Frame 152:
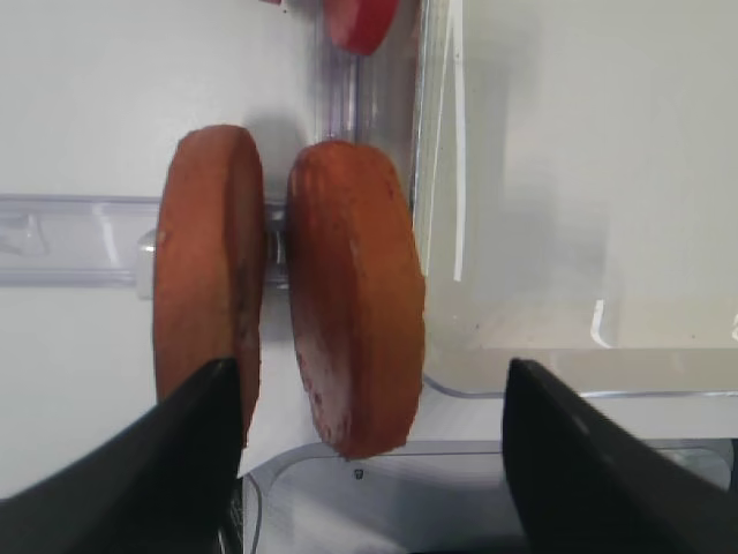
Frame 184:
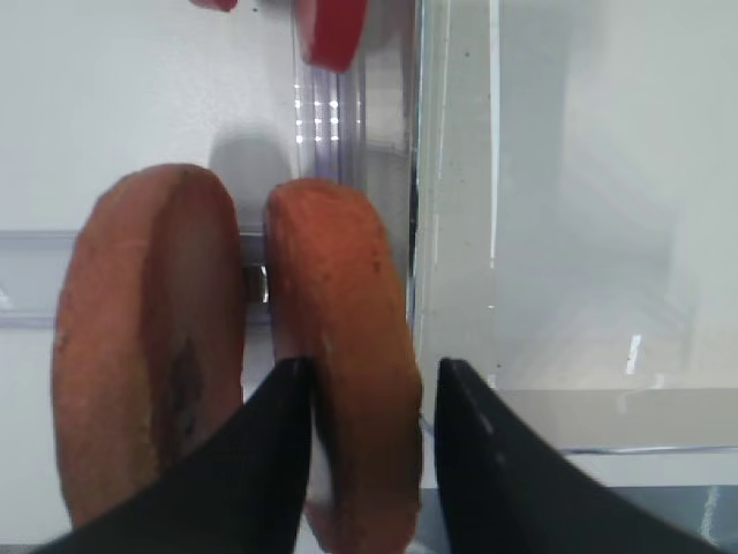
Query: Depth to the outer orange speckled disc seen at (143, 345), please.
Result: 3.9 in
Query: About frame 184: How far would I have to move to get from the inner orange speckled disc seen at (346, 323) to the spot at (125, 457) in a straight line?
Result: 1.7 in
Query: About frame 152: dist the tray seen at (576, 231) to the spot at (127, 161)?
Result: 7.0 in
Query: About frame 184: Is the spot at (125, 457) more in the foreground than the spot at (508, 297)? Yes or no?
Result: Yes
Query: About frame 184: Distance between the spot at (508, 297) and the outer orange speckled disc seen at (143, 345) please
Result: 5.3 in
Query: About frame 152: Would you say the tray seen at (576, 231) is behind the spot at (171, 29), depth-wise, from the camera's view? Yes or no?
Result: Yes
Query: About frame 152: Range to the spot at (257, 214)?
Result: 7.1 in
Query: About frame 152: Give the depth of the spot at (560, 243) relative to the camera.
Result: 9.2 in
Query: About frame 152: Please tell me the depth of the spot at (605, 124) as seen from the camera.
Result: 8.8 in
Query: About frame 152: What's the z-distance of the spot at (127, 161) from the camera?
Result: 8.3 in
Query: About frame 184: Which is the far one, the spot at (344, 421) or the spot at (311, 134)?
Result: The spot at (311, 134)
